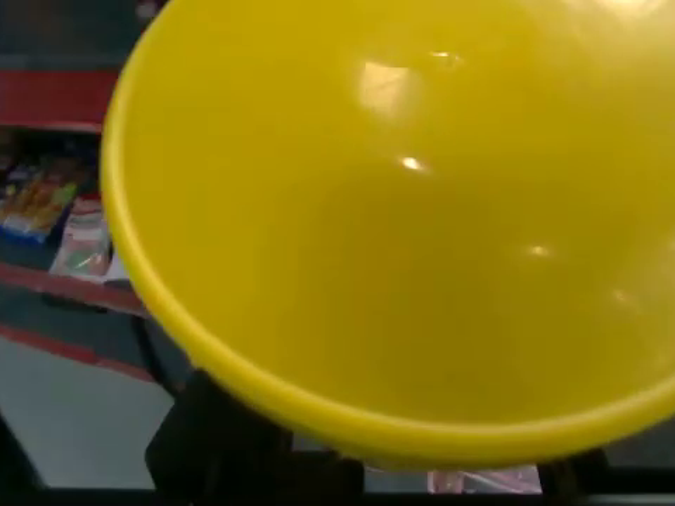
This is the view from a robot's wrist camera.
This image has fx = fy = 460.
### How far are point column 6, row 385 and point column 169, row 374 from each other (inches)? A rough figure will do.
23 in.

### If I'm looking through this camera, how far away is point column 93, row 364 (inches)? A rough figure will do.
50 in.

### need distance point column 93, row 364 to point column 76, row 23
In inches, please. A rough figure will do.
45 in.

### what is distance of point column 169, row 374 to the camera
In inches, please. A rough figure will do.
45 in.

### nearer the camera? point column 6, row 385 or point column 54, row 110
Point column 54, row 110.

### Could you figure out which of point column 76, row 23 and point column 141, row 367 is farther away?
Point column 141, row 367.

### Could you tell me how far apart point column 54, row 110 and point column 18, row 419 really are (inches)? A rough figure will do.
51 in.

### Estimate depth: point column 18, row 419. In inches, please. A rough figure will do.
51 in.

